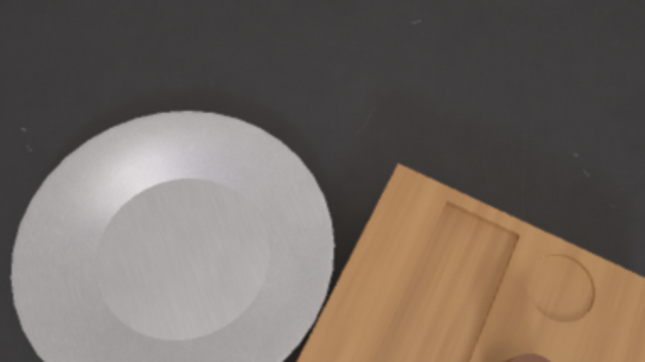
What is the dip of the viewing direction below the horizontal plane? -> around 66 degrees
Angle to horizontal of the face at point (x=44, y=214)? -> around 23 degrees
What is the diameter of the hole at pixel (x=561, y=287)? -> around 0.036 m
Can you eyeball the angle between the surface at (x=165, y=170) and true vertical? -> around 65 degrees
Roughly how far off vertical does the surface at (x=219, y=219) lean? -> around 90 degrees
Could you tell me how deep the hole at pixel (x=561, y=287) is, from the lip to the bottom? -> around 0.003 m
